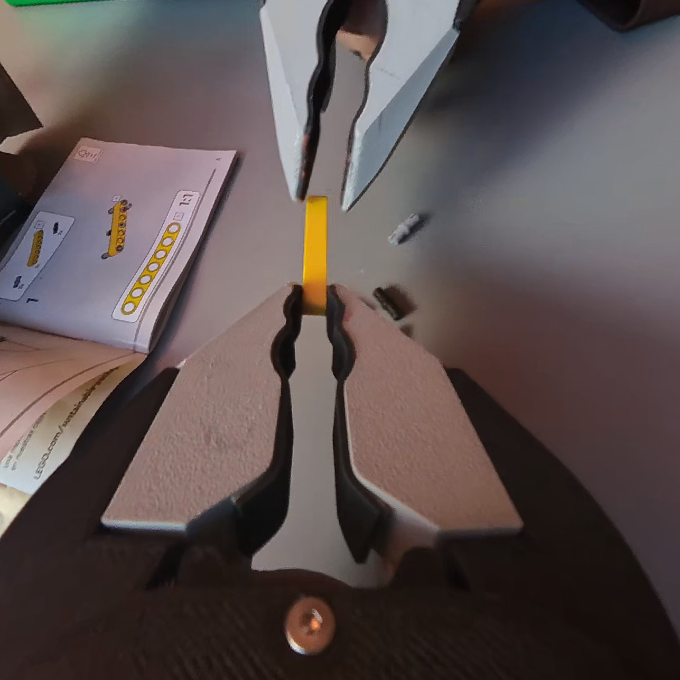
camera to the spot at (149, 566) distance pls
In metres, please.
0.059
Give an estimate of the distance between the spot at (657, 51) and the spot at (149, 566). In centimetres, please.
31.4
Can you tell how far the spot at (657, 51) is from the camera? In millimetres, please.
228
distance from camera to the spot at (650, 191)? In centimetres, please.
19.6
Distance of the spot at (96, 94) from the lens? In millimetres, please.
261
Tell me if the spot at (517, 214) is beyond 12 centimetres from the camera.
yes
